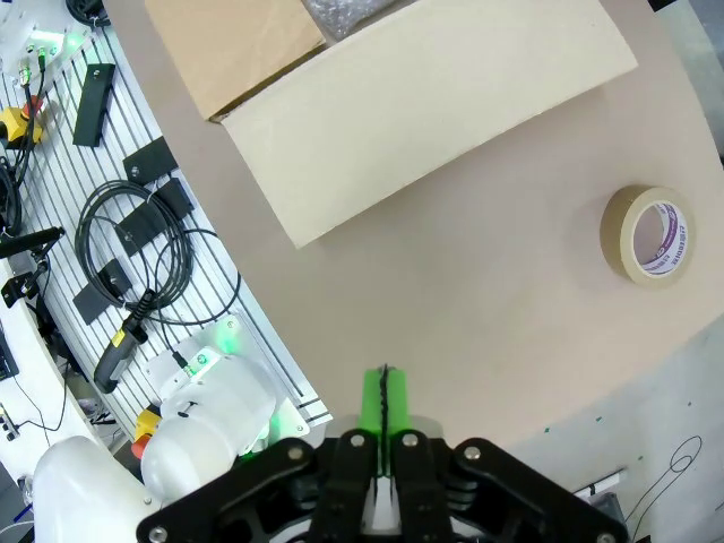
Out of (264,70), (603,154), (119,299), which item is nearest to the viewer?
(264,70)

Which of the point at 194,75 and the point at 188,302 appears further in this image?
the point at 188,302

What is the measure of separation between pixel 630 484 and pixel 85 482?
2192 millimetres

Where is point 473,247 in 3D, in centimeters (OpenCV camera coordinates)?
(11.5, -3.8, 41.7)

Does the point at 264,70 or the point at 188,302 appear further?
the point at 188,302

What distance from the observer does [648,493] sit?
1.55 m

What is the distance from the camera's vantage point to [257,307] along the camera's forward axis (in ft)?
2.02

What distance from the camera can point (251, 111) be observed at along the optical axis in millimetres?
300

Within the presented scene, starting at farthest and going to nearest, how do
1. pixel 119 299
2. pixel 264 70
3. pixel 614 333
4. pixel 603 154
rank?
1. pixel 119 299
2. pixel 614 333
3. pixel 603 154
4. pixel 264 70

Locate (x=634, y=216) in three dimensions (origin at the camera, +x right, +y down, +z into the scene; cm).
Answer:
(27.3, -6.7, 34.2)

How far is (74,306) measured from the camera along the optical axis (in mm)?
650

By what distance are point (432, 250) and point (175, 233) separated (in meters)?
0.40

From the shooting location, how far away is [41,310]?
0.67 meters

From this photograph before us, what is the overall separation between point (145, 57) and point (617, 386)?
727 mm

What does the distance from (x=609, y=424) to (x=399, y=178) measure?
1703 millimetres

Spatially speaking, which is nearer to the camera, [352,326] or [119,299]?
[352,326]

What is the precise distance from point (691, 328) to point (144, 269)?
0.84 metres

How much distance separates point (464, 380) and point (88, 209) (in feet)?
2.18

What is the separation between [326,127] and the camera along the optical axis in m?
0.29

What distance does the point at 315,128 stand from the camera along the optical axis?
11.66 inches

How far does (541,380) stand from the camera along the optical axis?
0.45 meters

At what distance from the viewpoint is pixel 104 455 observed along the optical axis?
338 mm

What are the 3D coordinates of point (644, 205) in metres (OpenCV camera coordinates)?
(0.285, -0.079, 0.338)
